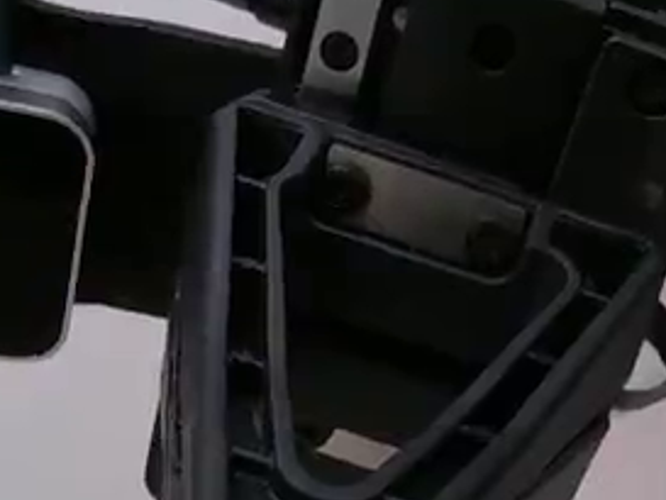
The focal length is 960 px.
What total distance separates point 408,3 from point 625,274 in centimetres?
5.4

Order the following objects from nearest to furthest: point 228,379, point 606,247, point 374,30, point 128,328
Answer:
point 228,379, point 606,247, point 374,30, point 128,328

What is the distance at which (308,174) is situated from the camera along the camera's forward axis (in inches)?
5.05

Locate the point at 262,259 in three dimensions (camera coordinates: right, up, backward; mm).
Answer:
(-8, -1, -111)

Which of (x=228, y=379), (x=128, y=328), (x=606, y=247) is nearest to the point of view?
(x=228, y=379)

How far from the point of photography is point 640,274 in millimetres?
124

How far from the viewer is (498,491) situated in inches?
3.98

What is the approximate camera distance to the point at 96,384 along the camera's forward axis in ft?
2.890

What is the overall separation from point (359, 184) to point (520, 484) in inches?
1.87

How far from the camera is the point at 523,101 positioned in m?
0.146

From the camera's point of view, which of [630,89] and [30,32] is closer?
[630,89]

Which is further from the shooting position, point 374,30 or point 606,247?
point 374,30

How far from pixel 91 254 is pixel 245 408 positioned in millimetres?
96

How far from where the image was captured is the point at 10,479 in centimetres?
89.4

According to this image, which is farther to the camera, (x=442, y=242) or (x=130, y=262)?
(x=130, y=262)

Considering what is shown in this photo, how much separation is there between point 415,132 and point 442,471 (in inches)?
2.70

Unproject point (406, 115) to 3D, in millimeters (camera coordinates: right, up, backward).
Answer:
(12, 20, -150)

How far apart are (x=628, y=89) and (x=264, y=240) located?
58mm

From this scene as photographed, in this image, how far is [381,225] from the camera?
0.437ft

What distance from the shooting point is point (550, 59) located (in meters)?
0.144

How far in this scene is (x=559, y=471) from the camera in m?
0.126

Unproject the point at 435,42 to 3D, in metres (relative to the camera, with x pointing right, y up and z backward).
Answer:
(0.016, 0.031, -0.148)

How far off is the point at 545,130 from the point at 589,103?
0.039 ft
